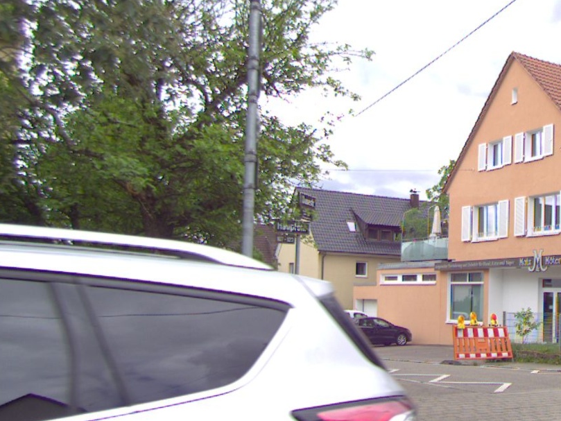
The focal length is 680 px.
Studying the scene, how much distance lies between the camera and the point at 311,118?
10.4 metres

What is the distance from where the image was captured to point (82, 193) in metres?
10.8

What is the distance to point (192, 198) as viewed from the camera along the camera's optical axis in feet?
34.3

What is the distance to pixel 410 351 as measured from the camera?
2.24 m

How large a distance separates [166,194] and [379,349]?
7.42 meters

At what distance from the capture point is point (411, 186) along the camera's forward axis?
5771cm

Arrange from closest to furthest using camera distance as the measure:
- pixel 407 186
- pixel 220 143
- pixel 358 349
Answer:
pixel 358 349 < pixel 220 143 < pixel 407 186

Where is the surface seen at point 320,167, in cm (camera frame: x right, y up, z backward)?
(72, 72, -1202)

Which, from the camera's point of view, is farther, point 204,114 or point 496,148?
point 496,148

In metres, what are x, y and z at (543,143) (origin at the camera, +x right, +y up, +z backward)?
(10.65, 2.70, -26.80)

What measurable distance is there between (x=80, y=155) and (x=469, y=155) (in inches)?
994

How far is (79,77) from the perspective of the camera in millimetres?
4791

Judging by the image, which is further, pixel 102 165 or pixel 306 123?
pixel 306 123

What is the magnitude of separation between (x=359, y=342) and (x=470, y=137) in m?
31.1

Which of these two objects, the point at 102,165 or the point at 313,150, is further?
the point at 313,150

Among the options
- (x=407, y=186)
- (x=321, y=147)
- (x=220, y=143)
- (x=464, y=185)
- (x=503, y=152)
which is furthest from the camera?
(x=407, y=186)

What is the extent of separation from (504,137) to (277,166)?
69.1ft

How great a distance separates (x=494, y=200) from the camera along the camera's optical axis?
29.3 m

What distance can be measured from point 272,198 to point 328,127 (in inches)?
52.6

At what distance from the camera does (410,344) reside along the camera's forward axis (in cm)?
223

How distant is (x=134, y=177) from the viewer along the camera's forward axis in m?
7.63

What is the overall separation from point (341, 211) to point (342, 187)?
3117 mm

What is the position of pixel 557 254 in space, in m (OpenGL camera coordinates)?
(10.26, -1.51, -24.06)
